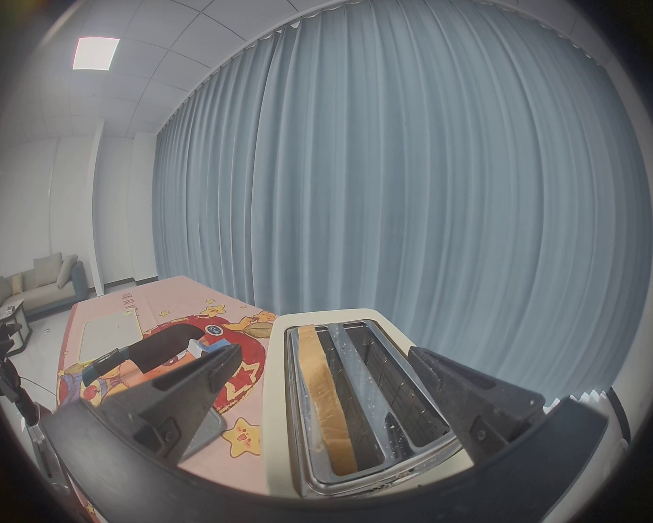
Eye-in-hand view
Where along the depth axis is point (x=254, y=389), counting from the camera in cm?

approximately 24.2 cm

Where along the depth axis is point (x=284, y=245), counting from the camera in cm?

approximately 107.3 cm

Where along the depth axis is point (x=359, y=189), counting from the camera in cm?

approximately 81.6 cm

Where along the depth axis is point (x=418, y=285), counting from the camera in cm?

approximately 75.8 cm

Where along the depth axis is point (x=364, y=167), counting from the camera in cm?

approximately 78.7 cm

